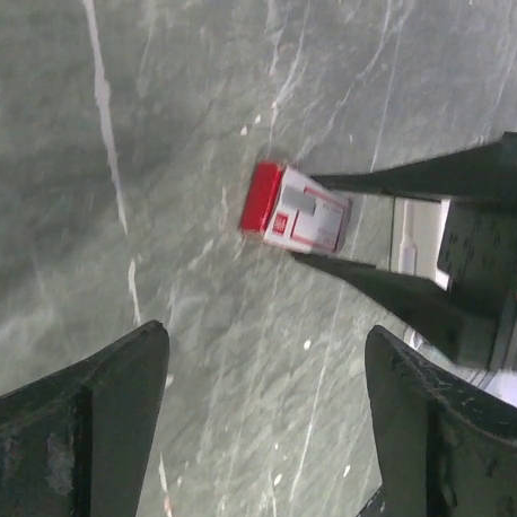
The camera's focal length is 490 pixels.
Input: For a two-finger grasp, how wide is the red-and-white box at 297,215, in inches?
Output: around 1.5 in
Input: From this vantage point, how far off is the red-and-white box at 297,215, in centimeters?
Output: around 24.8 cm
